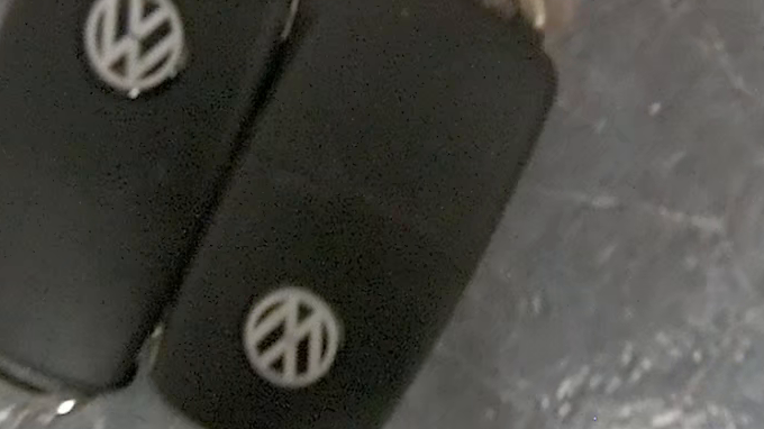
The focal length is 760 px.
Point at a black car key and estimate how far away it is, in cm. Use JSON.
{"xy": [401, 113], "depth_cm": 9.5}
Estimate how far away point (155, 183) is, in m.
0.098
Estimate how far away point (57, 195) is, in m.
0.099
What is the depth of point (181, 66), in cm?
9.5
